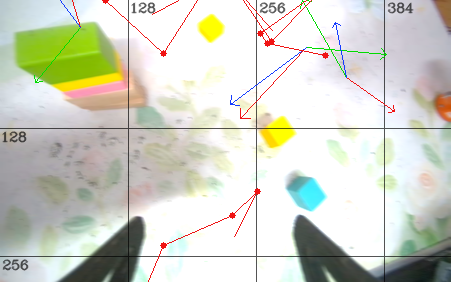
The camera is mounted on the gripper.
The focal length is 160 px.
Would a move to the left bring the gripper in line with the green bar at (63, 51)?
yep
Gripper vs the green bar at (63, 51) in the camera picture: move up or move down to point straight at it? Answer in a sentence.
Move up in the image.
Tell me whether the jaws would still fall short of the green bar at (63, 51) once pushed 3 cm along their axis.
yep
